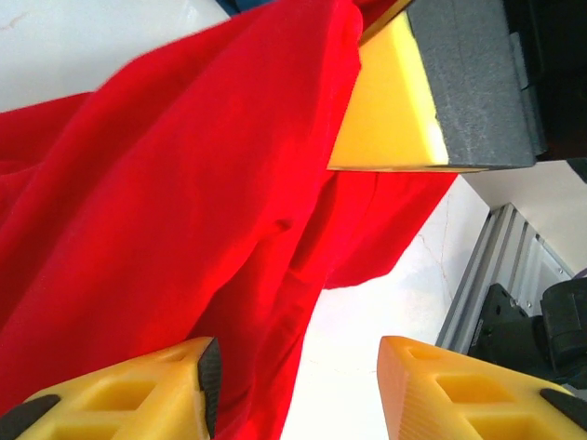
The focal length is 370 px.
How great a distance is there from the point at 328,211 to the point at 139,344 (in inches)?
2.49

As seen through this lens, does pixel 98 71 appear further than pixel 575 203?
No

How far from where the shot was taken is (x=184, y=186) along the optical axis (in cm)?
9.1

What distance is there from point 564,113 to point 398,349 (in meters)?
0.083

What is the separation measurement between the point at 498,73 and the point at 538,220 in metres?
0.645

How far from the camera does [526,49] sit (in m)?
0.103

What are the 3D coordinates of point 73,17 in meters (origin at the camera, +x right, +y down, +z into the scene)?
(-0.205, -0.189, 0.337)

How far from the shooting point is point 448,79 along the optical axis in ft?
0.275

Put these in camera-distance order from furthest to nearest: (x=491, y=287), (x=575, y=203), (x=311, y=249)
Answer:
1. (x=575, y=203)
2. (x=491, y=287)
3. (x=311, y=249)

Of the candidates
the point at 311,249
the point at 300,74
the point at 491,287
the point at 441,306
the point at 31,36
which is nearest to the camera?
the point at 300,74

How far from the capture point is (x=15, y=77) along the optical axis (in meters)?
0.282

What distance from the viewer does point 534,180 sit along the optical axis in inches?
23.37

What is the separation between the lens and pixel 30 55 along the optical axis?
0.974 feet

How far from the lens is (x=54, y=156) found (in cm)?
11.6

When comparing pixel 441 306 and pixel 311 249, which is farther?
pixel 441 306

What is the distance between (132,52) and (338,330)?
1.083 feet

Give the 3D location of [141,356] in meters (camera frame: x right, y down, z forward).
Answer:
(-0.033, 0.030, 0.079)

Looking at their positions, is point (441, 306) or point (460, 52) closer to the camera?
point (460, 52)

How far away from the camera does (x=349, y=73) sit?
0.266ft

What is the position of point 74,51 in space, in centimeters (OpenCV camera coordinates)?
(-19.4, -15.0, 32.1)

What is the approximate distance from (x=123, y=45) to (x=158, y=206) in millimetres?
336

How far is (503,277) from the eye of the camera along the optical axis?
1.670 feet
